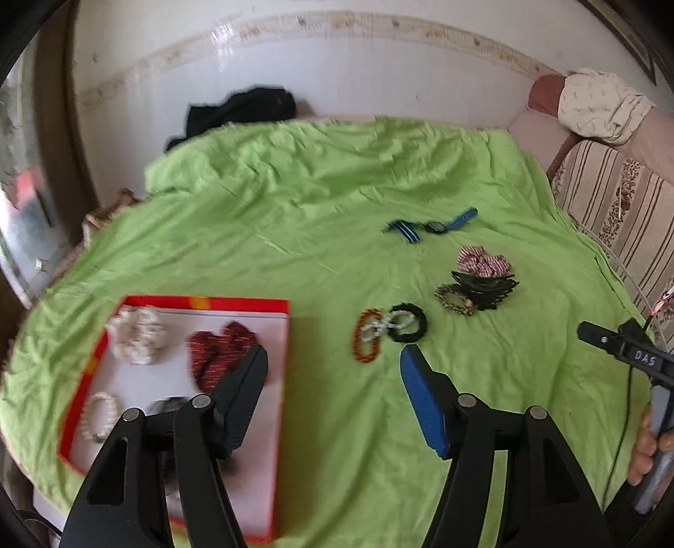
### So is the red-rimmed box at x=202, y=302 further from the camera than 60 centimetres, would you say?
No.

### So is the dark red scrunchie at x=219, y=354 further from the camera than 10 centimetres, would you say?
Yes.

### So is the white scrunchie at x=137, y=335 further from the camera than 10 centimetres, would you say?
Yes.

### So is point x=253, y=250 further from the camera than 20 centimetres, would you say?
Yes.

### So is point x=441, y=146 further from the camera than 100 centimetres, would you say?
No.

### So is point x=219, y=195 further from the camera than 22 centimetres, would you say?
Yes.

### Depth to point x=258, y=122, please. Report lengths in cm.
59.7 centimetres.

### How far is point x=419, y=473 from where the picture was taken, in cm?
17.5 centimetres.

